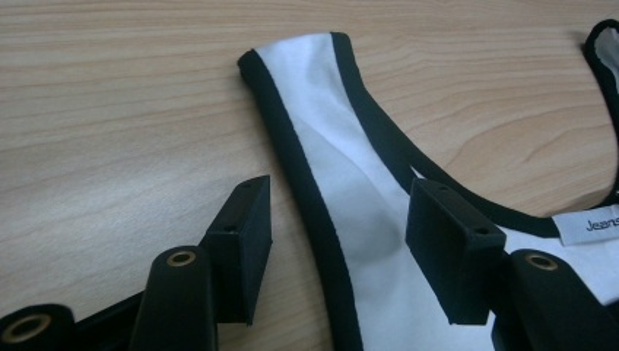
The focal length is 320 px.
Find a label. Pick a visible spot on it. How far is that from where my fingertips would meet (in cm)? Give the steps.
Where the fingertips would meet: at (338, 194), depth ≈ 11.2 cm
Label: at (591, 225), depth ≈ 14.1 cm
Forward = object depth − fingertip depth = 14.1 − 11.2 = 2.9 cm
Right of the fingertips ≈ 11.7 cm
Down from the fingertips ≈ 1.6 cm
Distance = √(forward² + right² + down²) = √(2.9² + 11.7² + 1.6²) = 12.2 cm
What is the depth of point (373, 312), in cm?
9.1
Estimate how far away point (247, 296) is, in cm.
6.8
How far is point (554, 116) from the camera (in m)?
0.177
